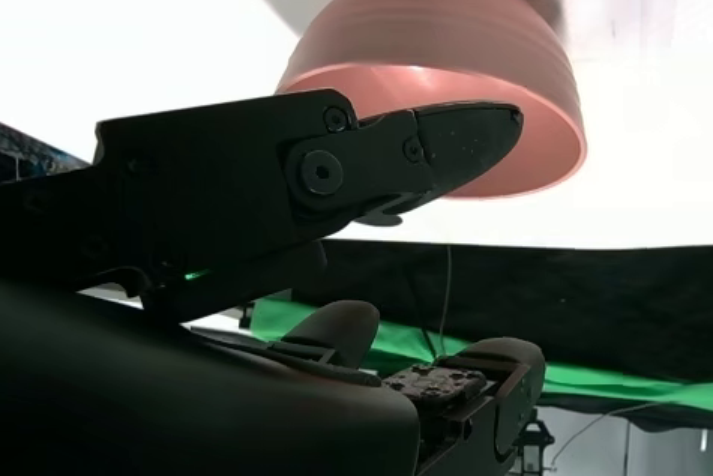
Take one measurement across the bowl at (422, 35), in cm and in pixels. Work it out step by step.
Physical size: about 10.3 cm
Edge pixels: (330, 3), (584, 155)
Apparent size = sqrt((584 - 330)^2 + (155 - 3)^2) = 296 px
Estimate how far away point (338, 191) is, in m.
0.091
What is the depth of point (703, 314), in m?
0.837
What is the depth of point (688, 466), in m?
1.499
